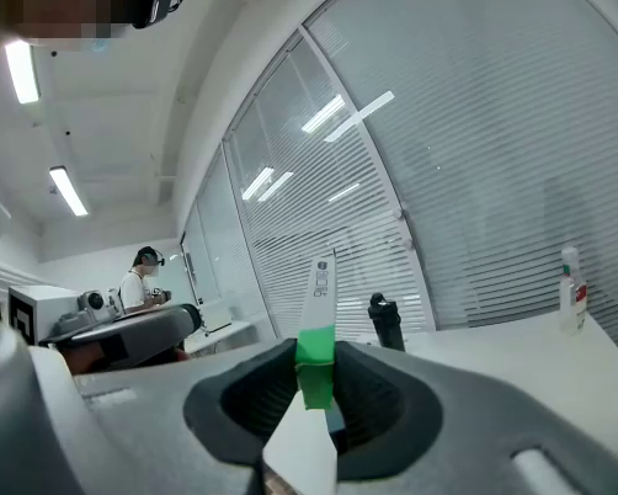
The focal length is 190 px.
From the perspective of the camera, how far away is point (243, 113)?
1.190 m

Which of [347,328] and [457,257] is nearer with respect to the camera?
[457,257]

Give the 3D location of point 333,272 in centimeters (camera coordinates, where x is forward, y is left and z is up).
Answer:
(14.4, -1.9, -2.0)

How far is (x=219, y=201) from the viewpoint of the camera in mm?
1653

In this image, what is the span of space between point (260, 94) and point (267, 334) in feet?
5.887

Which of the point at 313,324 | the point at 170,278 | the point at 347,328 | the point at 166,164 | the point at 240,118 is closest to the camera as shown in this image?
the point at 313,324

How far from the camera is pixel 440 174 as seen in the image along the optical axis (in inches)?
19.21

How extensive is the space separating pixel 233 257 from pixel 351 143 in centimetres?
136.7

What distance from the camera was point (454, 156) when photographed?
445 mm

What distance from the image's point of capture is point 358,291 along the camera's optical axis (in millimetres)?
781

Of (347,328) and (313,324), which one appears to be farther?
(347,328)

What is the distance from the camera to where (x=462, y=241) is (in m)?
0.476

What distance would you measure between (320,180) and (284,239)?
40.7 centimetres

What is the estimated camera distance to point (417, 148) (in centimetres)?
51.6

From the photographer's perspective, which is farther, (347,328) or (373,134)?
(347,328)

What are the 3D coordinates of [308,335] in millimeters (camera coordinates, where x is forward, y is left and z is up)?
(107, 0, -54)

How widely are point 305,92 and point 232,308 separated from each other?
6.566ft

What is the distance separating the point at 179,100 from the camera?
1714 mm

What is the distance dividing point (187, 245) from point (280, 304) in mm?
2738

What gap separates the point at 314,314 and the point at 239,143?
5.007ft

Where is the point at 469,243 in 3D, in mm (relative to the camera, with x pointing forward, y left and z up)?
(461, -487, 14)

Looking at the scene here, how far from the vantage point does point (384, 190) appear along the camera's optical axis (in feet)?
2.050

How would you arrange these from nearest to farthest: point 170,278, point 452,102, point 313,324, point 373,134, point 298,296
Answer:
point 313,324 → point 452,102 → point 373,134 → point 298,296 → point 170,278
